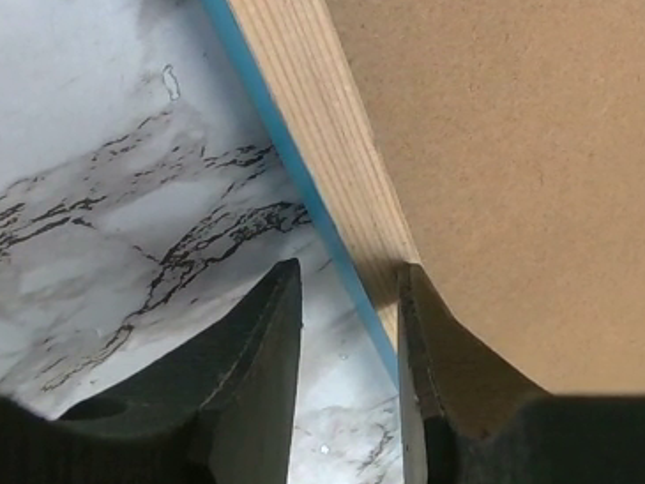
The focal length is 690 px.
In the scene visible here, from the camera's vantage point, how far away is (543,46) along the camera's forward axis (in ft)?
0.480

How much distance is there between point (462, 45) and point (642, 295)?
132mm

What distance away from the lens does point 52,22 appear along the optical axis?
0.109m

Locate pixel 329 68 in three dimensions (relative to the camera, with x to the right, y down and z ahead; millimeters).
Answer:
(1, -30, 117)

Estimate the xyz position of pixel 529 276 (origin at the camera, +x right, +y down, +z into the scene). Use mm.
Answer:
(57, 10, 189)

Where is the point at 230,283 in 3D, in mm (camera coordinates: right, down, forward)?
(-20, 9, 156)

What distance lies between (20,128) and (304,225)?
0.063 metres

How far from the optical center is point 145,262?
0.142m

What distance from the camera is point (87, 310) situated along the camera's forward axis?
5.62 inches

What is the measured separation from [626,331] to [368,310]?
12.0 cm

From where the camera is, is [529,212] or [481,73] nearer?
[481,73]

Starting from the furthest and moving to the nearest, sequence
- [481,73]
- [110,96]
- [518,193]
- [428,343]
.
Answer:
[518,193] → [481,73] → [110,96] → [428,343]

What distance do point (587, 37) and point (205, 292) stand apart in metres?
0.103

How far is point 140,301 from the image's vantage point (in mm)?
147

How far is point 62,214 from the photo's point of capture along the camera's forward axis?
129 millimetres

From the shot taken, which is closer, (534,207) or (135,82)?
(135,82)

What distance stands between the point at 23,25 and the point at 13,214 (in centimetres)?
3.4

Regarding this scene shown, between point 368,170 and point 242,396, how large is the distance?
58mm

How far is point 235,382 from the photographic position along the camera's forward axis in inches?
3.44

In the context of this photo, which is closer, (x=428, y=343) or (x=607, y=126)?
(x=428, y=343)

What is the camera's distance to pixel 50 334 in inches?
5.58

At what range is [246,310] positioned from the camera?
4.60 inches

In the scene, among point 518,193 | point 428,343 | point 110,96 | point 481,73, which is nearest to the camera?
point 428,343
